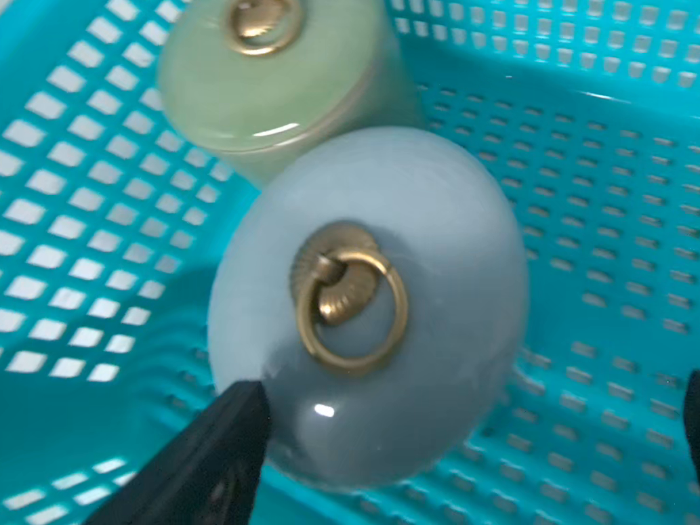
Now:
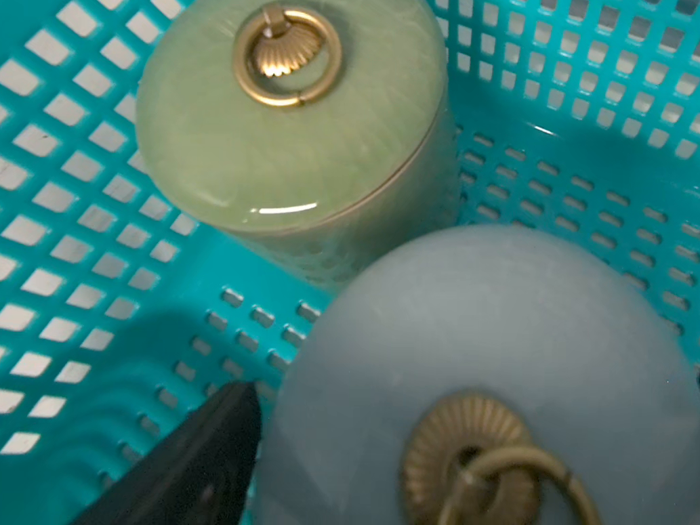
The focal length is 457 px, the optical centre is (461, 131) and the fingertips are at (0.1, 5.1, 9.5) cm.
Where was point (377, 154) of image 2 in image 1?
[335, 80]
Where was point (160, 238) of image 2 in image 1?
[190, 206]
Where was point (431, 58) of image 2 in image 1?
[368, 6]
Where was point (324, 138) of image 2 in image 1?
[294, 73]
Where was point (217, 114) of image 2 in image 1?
[215, 68]
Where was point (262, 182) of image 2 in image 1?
[253, 113]
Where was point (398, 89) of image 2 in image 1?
[345, 31]
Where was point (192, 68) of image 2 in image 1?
[194, 40]
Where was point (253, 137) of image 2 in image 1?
[242, 80]
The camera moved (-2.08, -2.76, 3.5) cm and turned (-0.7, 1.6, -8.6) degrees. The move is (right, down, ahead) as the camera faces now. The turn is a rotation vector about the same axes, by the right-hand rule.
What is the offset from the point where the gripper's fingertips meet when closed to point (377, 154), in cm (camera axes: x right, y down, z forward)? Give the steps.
Same point in image 1: (335, 80)
Lens distortion: small
Without the rotation = (335, 80) rotated by (0.7, -1.6, 8.6) degrees = (331, 55)
Parallax in y = 55 - 154 = -99 px
Pixels from centre = 55 - 131 = -76 px
Depth = (focal length · move down - pixels from centre · move ahead) / parallax = (457 · (-2.76) - (-76) · 3.5) / (-99) = (-1261.32 - (-266)) / (-99) = -995.32 / (-99) = 10.1 cm
Right of the camera = (x - centre x) · depth / focal length = (377 - 461) · 10.1 / 457 = -1.9 cm
Down from the camera = (y - centre y) · depth / focal length = (154 - 131) · 10.1 / 457 = 0.5 cm
From the fingertips = (right, down, depth) - fingertips = (-1.9, 0.5, 10.1) - (0.1, 5.1, 9.5) = (-2.0, -4.6, 0.6) cm
Is that point where the fingertips would close? no
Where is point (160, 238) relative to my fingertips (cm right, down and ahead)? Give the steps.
Same point in image 1: (190, 206)
Lens distortion: small
Without the rotation = (190, 206) rotated by (0.7, -1.6, 8.6) degrees = (165, 159)
Parallax in y = 159 - 238 = -79 px
Pixels from centre = 159 - 131 = 28 px
Depth = (focal length · move down - pixels from centre · move ahead) / parallax = (457 · (-2.76) - 28 · 3.5) / (-79) = (-1261.32 - 98) / (-79) = -1359.32 / (-79) = 17.2 cm
Right of the camera ≈ -11.4 cm
Down from the camera ≈ 3.8 cm
From the fingertips = (right, down, depth) - fingertips = (-11.4, 3.8, 17.2) - (0.1, 5.1, 9.5) = (-11.5, -1.3, 7.7) cm
Is that point where the fingertips would close? no
